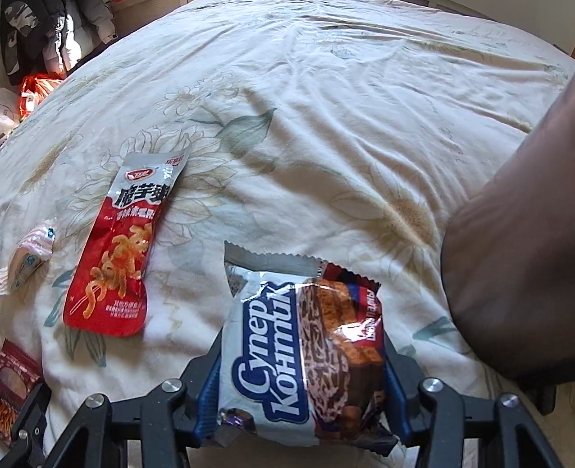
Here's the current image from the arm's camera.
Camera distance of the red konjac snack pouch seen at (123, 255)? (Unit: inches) It's 5.7 in away.
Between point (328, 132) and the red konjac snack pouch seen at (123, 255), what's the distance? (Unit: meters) Close to 0.169 m.
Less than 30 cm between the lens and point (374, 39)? No
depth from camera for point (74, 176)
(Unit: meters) Around 0.193 m.
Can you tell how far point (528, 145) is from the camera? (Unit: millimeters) Somewhere near 97 mm.
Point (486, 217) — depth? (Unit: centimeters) About 12.9 cm.
